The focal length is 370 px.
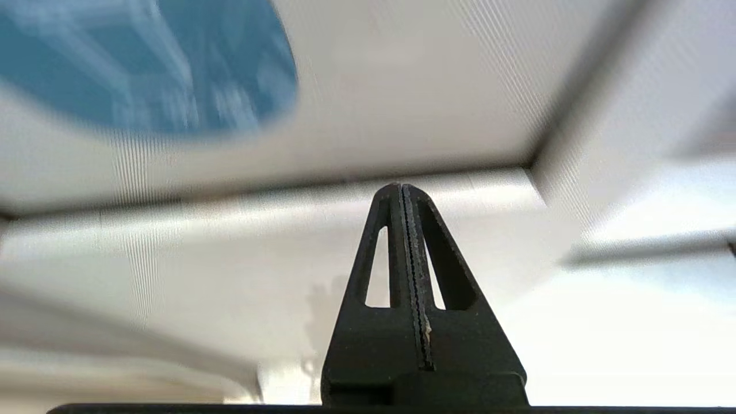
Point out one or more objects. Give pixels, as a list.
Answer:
- blue sticker (144, 64)

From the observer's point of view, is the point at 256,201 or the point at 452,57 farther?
the point at 256,201

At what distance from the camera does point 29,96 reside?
4.76 inches

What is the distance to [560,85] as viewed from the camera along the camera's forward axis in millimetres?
140

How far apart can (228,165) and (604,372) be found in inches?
28.02

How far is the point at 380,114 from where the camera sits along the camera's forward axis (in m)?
0.14

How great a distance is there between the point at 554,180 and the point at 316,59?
0.431 ft

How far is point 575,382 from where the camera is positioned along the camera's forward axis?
0.62 m

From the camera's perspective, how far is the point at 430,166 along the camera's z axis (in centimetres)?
17.6

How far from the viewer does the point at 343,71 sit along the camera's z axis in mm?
124

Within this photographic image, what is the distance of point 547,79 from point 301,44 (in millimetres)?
89

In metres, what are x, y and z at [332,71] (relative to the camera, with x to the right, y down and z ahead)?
(-0.012, -0.047, 0.124)

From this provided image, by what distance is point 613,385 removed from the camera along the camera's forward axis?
61.1 cm

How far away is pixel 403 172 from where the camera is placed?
179 mm

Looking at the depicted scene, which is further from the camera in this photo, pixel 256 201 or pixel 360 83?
pixel 256 201

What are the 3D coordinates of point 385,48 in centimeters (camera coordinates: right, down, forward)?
(0.5, -5.2, 11.8)

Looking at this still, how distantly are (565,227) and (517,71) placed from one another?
5.03 inches
